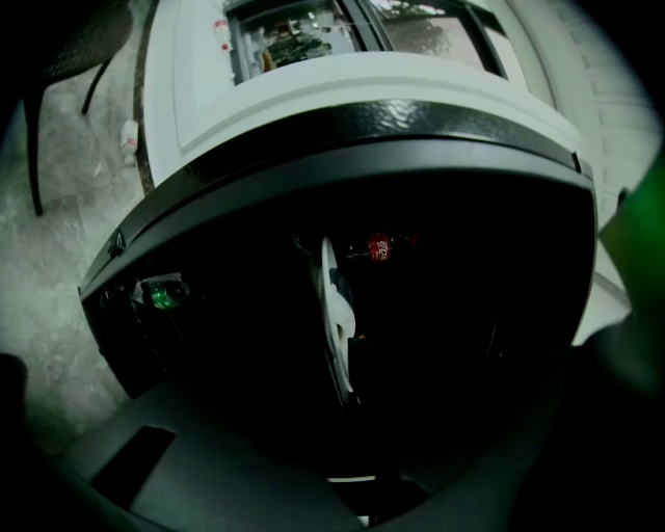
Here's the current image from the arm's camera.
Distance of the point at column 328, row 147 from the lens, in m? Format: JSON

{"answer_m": 0.046}

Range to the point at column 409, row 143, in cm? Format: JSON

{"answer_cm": 4.5}

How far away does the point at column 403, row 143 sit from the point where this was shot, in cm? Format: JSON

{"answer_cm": 4.5}

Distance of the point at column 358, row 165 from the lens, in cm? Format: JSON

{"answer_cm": 4.5}

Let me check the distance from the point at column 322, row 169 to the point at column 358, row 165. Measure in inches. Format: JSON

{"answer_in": 0.5}

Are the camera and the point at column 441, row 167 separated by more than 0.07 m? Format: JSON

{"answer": false}

